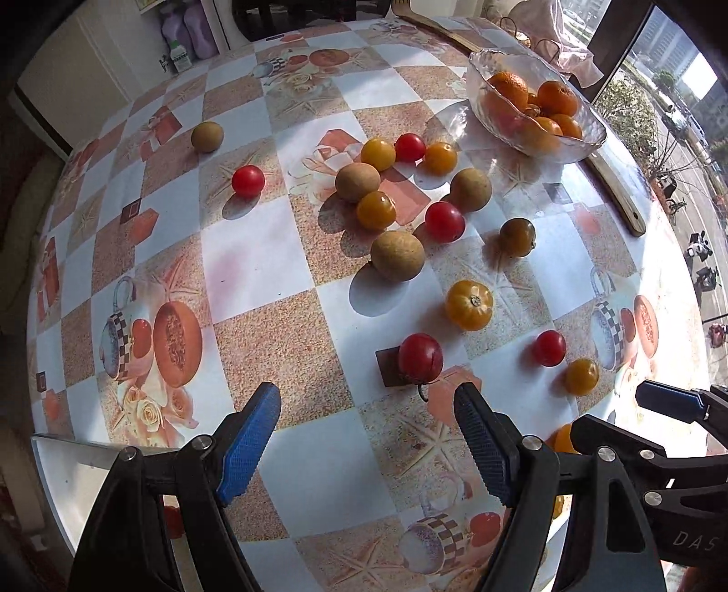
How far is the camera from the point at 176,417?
132 millimetres

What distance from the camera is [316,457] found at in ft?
0.42

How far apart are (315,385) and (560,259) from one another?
173mm

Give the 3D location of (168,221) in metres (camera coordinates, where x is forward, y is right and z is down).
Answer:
(0.160, -0.145, -0.065)

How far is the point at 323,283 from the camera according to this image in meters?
0.15

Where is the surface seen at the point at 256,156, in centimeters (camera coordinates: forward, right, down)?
(17.1, -7.9, -11.1)

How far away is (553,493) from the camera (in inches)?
1.85

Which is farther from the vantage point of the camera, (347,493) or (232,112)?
(232,112)

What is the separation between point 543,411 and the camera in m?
0.13

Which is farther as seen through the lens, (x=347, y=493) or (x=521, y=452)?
(x=347, y=493)

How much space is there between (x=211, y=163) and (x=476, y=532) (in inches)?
12.18

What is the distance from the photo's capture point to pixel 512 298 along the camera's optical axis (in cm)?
14.8

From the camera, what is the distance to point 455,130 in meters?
0.18

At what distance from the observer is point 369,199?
0.463 feet

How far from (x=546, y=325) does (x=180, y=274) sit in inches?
9.06

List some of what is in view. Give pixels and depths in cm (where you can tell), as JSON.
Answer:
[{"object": "white tray", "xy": [68, 459]}, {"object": "red tomato", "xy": [420, 357], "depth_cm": 12.2}]

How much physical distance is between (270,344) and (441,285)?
0.10 meters

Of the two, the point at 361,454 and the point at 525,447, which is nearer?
the point at 525,447
